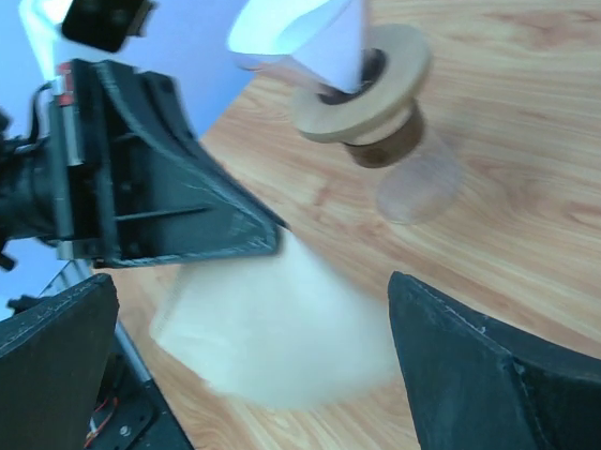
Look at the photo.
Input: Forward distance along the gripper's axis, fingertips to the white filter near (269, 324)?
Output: Around 0.014 m
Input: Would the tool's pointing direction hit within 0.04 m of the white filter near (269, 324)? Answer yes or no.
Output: No
